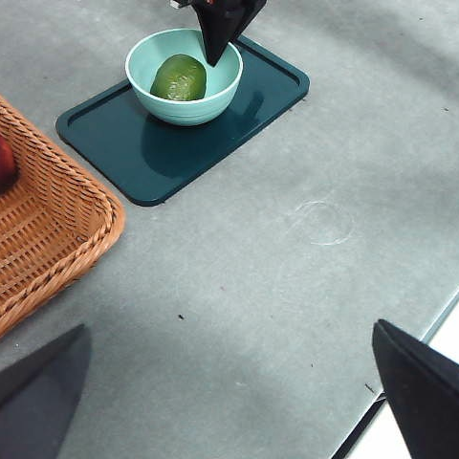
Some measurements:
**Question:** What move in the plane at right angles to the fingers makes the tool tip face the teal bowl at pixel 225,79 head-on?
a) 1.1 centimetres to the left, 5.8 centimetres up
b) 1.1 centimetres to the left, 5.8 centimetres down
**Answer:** a

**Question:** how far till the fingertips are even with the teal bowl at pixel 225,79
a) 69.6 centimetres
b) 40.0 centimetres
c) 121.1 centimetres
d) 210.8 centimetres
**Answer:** b

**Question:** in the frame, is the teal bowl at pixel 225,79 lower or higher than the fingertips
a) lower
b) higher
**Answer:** b

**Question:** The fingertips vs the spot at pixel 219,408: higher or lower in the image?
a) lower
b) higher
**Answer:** b

